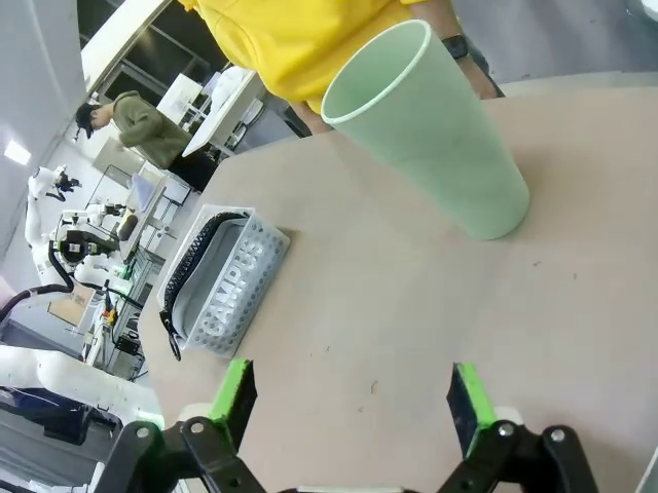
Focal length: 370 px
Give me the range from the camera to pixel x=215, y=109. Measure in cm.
193.2 centimeters

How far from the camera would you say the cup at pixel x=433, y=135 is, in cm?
19.3 centimeters

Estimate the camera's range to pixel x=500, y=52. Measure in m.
1.518 meters

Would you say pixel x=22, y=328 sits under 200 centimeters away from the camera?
no

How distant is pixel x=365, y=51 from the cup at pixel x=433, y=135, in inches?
3.4 inches

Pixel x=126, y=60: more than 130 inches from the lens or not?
yes

